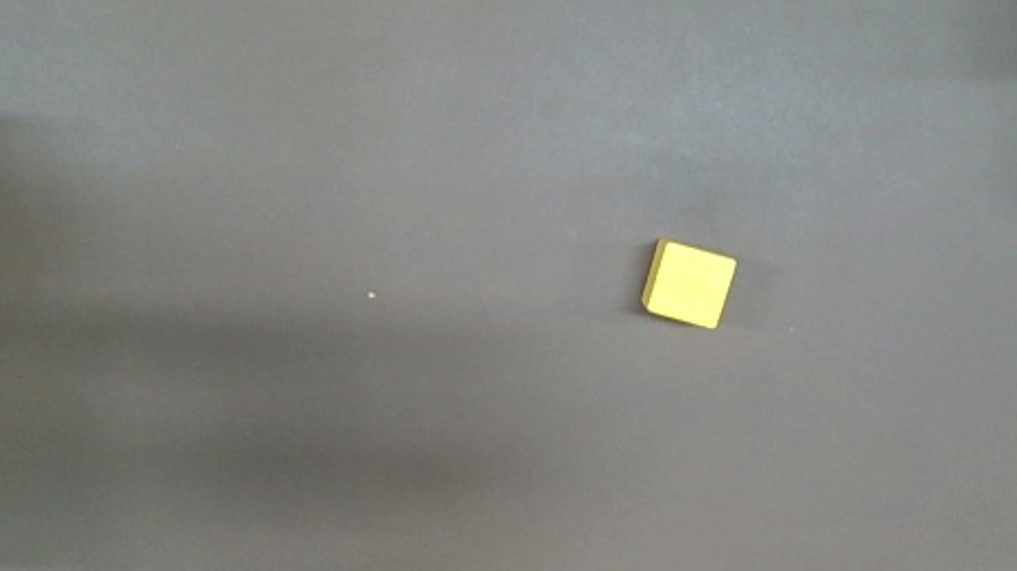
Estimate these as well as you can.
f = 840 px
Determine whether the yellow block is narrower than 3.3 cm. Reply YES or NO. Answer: NO
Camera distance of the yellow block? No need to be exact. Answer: 57 cm
